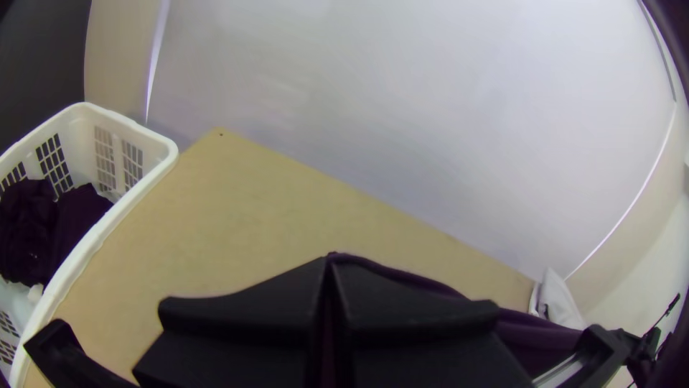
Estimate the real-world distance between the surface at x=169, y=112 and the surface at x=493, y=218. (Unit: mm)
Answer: 1056 mm
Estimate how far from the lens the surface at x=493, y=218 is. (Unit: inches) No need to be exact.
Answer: 25 in or so.
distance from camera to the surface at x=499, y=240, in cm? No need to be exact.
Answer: 68 cm, roughly.
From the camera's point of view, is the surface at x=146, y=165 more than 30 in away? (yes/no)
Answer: No
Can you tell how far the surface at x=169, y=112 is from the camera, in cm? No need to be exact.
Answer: 63 cm, roughly.
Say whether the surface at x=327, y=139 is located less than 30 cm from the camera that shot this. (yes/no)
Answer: No
